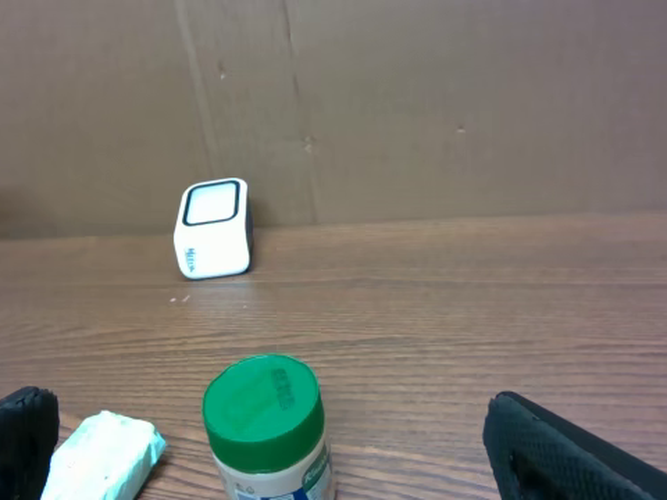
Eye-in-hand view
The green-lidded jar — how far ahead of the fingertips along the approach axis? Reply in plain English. 0.113 m from the fingertips.
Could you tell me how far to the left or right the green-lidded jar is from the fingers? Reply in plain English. My estimate is 0.006 m left.
